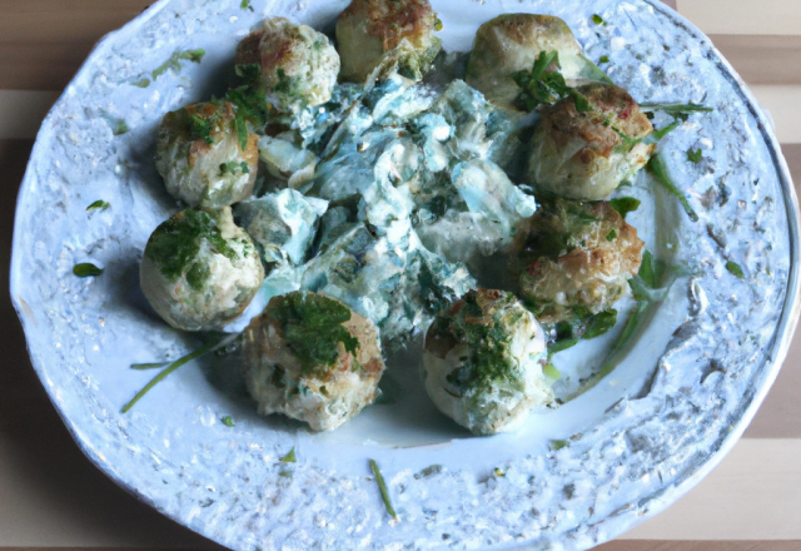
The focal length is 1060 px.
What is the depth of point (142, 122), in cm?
35.5
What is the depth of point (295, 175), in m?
0.360
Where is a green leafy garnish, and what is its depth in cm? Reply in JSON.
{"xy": [177, 366], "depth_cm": 33.3}
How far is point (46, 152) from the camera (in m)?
0.337
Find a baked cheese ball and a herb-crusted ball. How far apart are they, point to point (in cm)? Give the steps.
Baked cheese ball: at (312, 360), depth ≈ 31.8 cm
Herb-crusted ball: at (486, 362), depth ≈ 32.6 cm
Gap across the image ≈ 5.3 cm
Depth gap = 32.6 - 31.8 = 0.8 cm
Total distance = sqrt(gap across the image^2 + depth gap^2) = sqrt(5.3^2 + 0.8^2) = 5.4 cm
